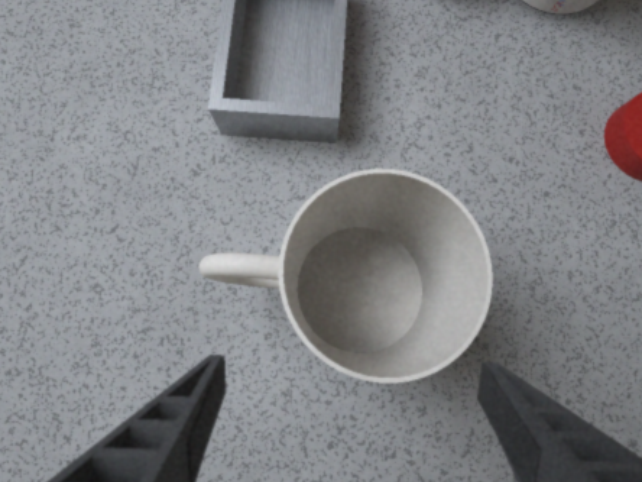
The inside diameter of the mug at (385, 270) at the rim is 7.7cm.
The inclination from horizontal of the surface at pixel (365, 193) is 89°.
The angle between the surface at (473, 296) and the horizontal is 90°.
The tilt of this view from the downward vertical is 10°.
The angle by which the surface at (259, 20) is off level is 0°.
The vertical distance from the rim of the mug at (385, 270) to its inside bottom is 9.6cm.
